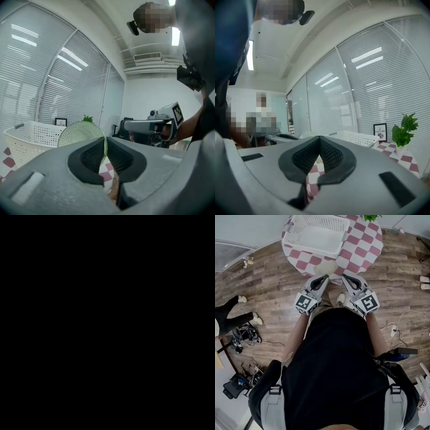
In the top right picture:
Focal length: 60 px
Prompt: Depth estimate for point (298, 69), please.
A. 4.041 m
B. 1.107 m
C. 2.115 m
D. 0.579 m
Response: C. 2.115 m

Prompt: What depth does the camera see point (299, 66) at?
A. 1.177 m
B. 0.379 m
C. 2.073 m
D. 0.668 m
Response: C. 2.073 m

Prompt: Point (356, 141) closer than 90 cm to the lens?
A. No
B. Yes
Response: B. Yes

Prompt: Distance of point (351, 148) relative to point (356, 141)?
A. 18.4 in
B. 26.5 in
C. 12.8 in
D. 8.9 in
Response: A. 18.4 in

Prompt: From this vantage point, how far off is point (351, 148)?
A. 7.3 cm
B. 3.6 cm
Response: A. 7.3 cm

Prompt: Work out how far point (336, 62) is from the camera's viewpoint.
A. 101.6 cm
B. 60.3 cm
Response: A. 101.6 cm

